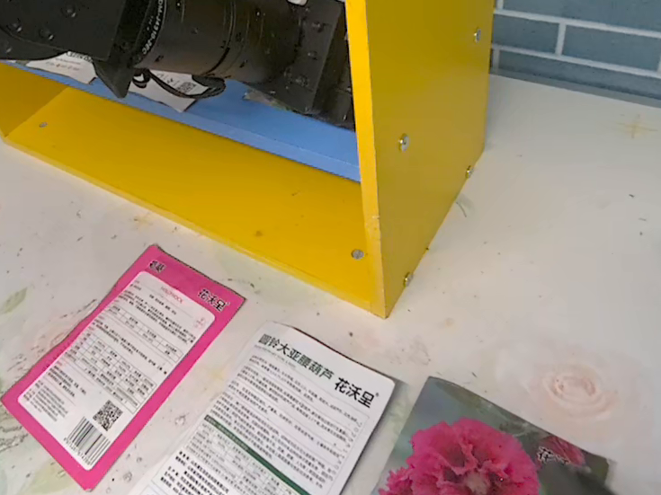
1. Looking at this photo, is the spot at (328, 141) or the spot at (516, 179) farther from where the picture was taken?
spot at (516, 179)
2. How far is the spot at (328, 141) to the spot at (309, 360) (centimeters)?
15.6
3. Please determine how far apart the spot at (93, 113) and the spot at (190, 214) are. [centimeters]
22.3
4. Ranking the spot at (190, 214) and the spot at (93, 113) by distance from the camera, which comes out farther?
spot at (93, 113)
5. What distance is the spot at (309, 360) from the camera at (centimeters)?
46.9
6. The spot at (614, 128) and the spot at (516, 179): distance (centimeters)?
11.2
7. What distance separates the spot at (313, 39) from the camera (centimeters)?
34.1
8. Depth to the spot at (614, 128), please. [centimeters]
60.2
